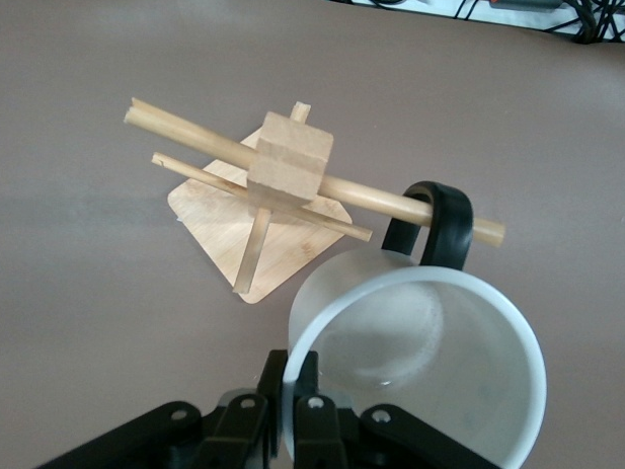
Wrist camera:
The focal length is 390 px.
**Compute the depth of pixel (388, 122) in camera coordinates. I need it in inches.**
approximately 19.6 inches

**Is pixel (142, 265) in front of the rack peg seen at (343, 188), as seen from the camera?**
no

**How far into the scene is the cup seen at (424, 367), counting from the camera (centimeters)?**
approximately 19.3 centimeters

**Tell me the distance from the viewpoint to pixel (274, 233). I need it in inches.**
approximately 18.3 inches

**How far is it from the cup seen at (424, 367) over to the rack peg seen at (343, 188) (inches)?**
approximately 3.9 inches

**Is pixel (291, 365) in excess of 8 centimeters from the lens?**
yes

